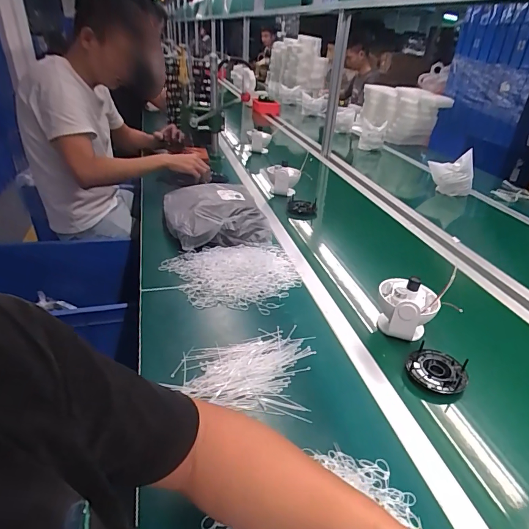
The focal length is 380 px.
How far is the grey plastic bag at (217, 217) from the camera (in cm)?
105.4
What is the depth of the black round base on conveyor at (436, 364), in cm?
66.8
